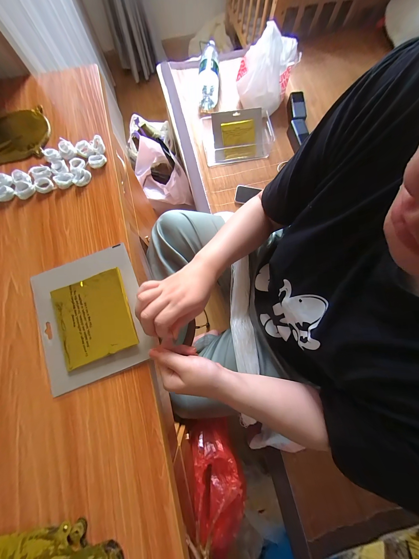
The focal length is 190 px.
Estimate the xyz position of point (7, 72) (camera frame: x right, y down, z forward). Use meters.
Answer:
(-0.425, -0.435, 0.402)

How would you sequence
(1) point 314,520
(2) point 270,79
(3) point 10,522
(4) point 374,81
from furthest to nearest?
1. (2) point 270,79
2. (1) point 314,520
3. (3) point 10,522
4. (4) point 374,81

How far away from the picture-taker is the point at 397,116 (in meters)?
0.174

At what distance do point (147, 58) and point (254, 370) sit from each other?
2140 mm

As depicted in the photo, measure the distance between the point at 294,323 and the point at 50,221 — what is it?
1.531 ft

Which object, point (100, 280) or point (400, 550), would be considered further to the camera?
point (400, 550)

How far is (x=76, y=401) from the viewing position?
0.903ft

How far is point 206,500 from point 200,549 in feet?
0.212

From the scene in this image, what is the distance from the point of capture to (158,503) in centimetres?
24.3

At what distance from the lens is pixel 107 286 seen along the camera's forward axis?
30.1cm

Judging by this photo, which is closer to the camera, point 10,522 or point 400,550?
point 10,522

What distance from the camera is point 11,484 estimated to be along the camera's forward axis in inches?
10.01

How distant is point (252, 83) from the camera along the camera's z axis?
709 millimetres

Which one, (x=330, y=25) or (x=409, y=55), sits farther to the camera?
(x=330, y=25)

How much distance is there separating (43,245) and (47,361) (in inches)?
7.50

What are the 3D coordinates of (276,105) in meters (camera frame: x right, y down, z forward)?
(0.283, -0.729, 0.803)

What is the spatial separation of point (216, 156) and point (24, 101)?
0.568 meters

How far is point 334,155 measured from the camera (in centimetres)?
22.7

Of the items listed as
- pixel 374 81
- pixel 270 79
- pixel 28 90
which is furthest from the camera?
pixel 270 79

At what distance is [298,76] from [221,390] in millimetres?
1218

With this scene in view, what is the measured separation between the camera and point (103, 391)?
279mm

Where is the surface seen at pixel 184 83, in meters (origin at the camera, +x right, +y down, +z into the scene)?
(-0.110, -0.848, 0.829)

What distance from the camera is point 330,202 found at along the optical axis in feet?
0.785
